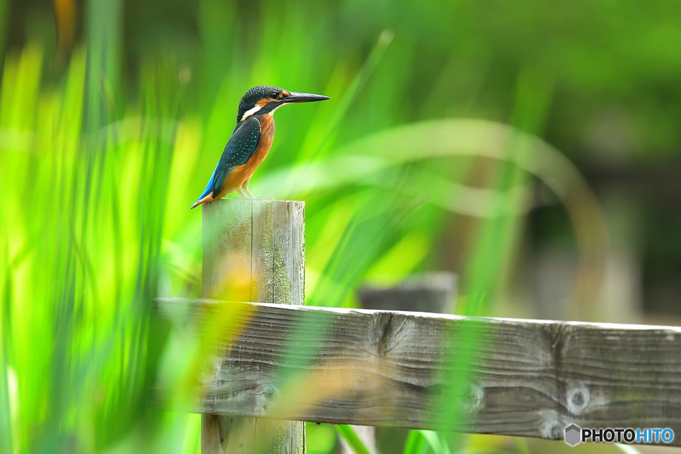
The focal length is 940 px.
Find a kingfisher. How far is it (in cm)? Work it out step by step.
Pixel: (250, 141)
Edge pixels: (193, 207), (282, 89)
Size in pixels = √((282 - 193)² + (207 - 89)²) = 148 px
Actual size ≈ 12.2 cm
Distance from the camera = focal length · actual size / size in pixels = 940 · 12.2 / 148 = 77.5 cm
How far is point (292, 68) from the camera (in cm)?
91.5
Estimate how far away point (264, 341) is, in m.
0.683
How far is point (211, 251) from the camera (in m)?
0.726
